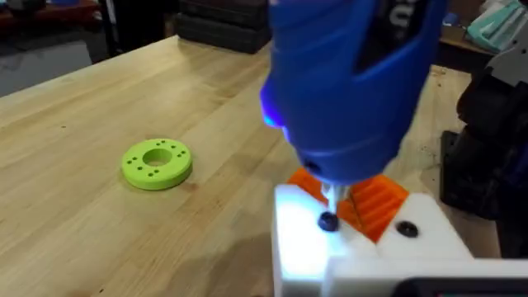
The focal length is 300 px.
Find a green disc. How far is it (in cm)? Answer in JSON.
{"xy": [157, 162], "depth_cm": 41.5}
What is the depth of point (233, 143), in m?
0.474
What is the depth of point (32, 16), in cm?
120.6
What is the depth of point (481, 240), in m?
0.369
